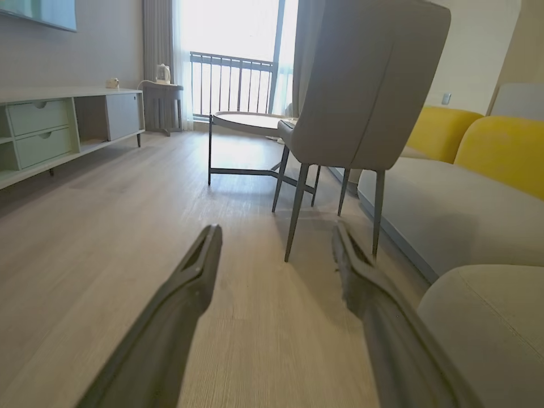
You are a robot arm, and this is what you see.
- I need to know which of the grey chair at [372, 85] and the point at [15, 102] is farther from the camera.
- The point at [15, 102].
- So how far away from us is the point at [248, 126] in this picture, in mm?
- ~1427 mm.
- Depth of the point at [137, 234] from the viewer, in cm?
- ~122.9 cm.
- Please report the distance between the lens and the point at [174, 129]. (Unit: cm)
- ~344.4 cm.
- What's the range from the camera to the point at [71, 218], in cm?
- ~130.1 cm.
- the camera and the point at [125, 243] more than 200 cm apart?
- No.
